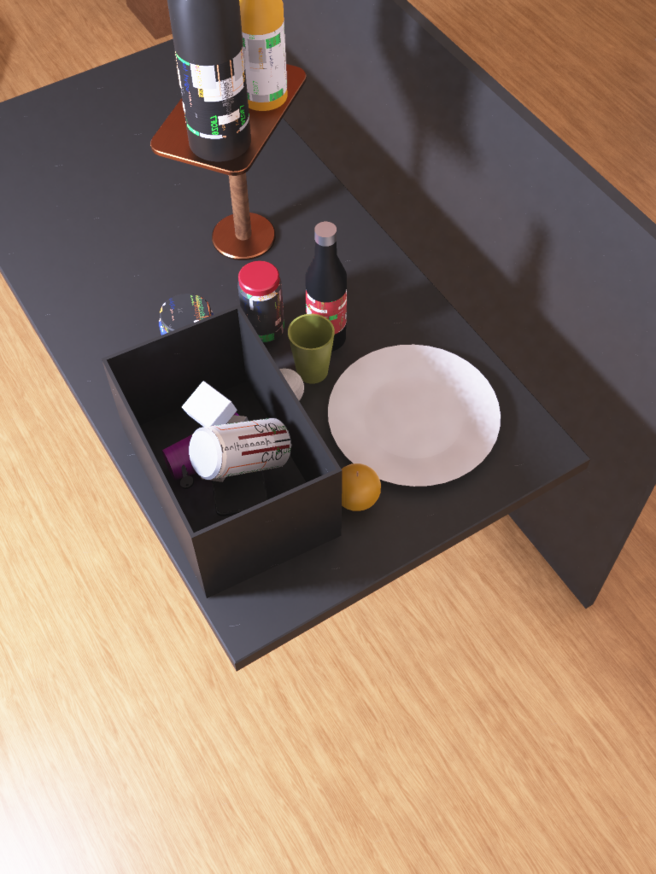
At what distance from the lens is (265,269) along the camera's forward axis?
1480 millimetres

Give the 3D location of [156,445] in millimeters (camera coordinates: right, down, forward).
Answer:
(-246, 13, 1456)

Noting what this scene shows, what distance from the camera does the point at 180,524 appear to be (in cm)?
124.2

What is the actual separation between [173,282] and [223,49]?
0.45 meters

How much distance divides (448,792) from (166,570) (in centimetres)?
72.9

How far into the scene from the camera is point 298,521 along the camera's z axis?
1285 mm

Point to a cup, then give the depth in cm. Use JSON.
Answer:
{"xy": [311, 336], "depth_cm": 150.4}

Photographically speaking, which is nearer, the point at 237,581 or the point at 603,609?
the point at 237,581

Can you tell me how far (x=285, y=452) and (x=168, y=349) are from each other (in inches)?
8.77

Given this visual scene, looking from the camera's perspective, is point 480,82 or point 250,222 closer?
point 480,82

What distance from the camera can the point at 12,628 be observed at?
6.802 feet

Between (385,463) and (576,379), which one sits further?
(576,379)

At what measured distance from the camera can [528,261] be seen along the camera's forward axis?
168.1 cm

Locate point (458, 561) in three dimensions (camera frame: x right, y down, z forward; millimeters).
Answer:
(277, 264, 2152)

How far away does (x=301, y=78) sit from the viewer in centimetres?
150.0

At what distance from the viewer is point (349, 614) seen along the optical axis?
6.843 ft

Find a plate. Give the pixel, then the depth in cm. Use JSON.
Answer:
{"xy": [414, 415], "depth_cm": 148.2}

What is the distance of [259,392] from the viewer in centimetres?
146.6

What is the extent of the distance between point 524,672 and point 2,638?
1059mm
